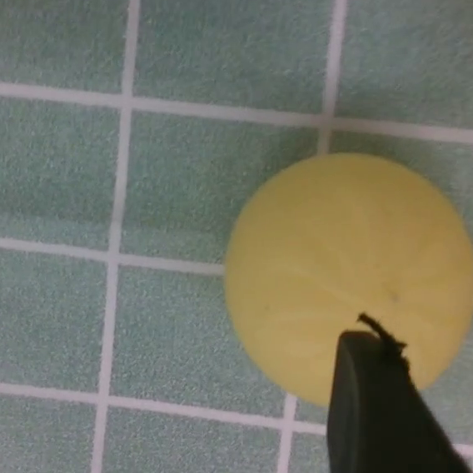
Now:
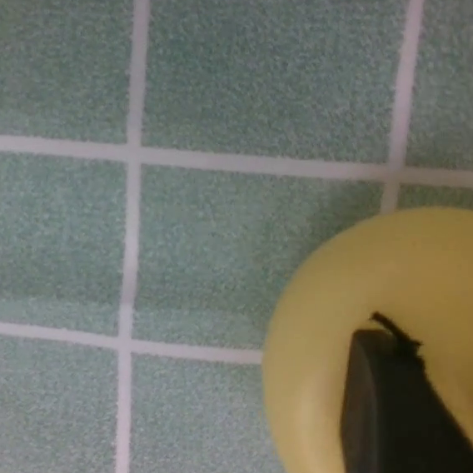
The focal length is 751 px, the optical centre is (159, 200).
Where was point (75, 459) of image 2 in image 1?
[65, 356]
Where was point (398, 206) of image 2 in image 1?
[330, 148]
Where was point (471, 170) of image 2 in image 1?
[382, 121]
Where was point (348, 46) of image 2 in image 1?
[293, 23]
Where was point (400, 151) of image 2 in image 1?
[331, 104]
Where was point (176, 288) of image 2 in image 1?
[154, 212]
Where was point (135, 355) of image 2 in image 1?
[121, 267]
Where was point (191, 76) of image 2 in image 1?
[174, 42]
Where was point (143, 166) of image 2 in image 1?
[134, 112]
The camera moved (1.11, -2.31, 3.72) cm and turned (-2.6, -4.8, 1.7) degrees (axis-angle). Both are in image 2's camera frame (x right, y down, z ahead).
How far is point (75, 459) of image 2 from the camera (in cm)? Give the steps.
In image 1: (65, 356)
Lens distortion: small
Corrected for the turn = (65, 356) rotated by (2.6, 4.8, -1.7) degrees = (133, 322)
Shift in y = 322 - 459 = -137 px
Pixels from centre = 322 - 200 = 122 px
Depth = (focal length * move down - pixels from centre * move ahead) / shift = (751 * (-2.31) - 122 * 3.72) / (-137) = (-1734.81 - 453.84) / (-137) = -2188.65 / (-137) = 16.0 cm
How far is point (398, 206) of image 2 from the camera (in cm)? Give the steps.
In image 1: (330, 148)
Lens distortion: small
Corrected for the turn = (330, 148) rotated by (2.6, 4.8, -1.7) degrees = (396, 106)
Shift in y = 106 - 206 = -100 px
Pixels from centre = 106 - 200 = -94 px
Depth = (focal length * move down - pixels from centre * move ahead) / shift = (751 * (-2.31) - (-94) * 3.72) / (-100) = (-1734.81 - (-349.68)) / (-100) = -1385.13 / (-100) = 13.9 cm
